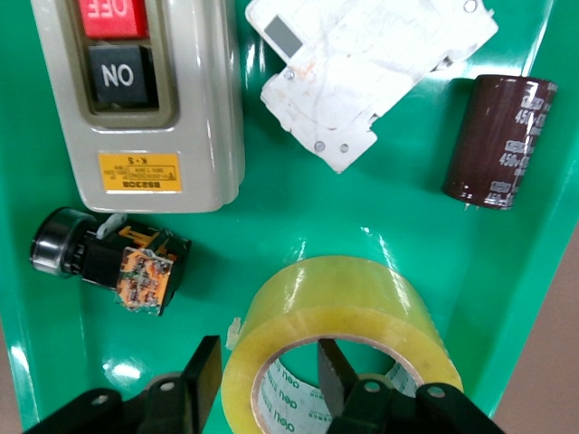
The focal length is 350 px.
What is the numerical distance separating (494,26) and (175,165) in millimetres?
119

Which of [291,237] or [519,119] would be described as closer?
[519,119]

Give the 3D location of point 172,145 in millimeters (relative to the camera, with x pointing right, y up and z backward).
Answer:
(-42, 27, -124)

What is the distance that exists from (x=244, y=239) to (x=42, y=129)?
11.0 cm

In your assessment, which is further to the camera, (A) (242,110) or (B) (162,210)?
(A) (242,110)

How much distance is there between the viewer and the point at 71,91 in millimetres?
119

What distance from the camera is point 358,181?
0.173 m

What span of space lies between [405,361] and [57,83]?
0.168 meters

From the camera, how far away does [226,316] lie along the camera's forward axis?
0.207 metres

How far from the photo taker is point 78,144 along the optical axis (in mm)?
125

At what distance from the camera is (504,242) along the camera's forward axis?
162 mm

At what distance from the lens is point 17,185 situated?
0.162 metres

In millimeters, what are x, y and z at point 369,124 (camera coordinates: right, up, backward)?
(29, 36, -130)

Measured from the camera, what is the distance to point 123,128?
0.399 feet

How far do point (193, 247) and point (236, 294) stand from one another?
3.7cm

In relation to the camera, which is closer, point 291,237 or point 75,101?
point 75,101

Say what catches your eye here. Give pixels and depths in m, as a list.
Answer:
- green tray [317, 227]: 0.183 m
- dark capacitor [498, 139]: 0.136 m
- white breaker [362, 63]: 0.123 m
- tape [339, 316]: 0.142 m

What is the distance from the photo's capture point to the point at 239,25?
0.151 m
